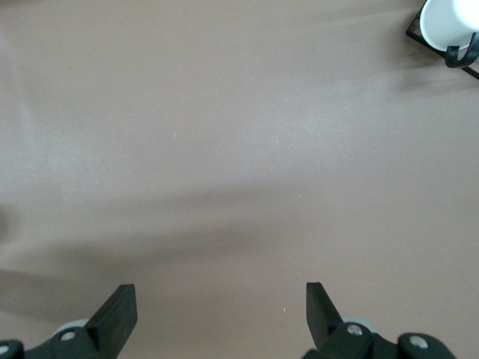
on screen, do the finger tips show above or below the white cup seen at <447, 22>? The finger tips appear below the white cup seen at <447, 22> in the picture.
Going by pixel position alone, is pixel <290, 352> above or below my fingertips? Pixel <290, 352> appears below the fingertips in the picture.
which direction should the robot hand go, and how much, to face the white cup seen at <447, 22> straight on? Slide 28.6cm right and 24.3cm up.
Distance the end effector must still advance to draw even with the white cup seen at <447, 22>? Approximately 24.3cm.
